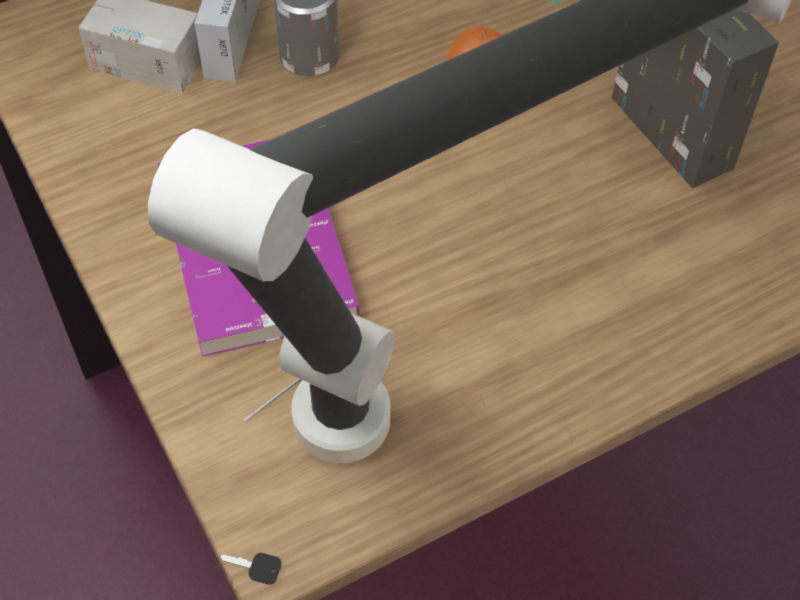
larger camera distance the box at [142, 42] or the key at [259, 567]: box
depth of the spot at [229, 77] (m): 1.52
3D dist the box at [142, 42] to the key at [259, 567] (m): 0.64
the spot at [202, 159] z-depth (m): 0.78
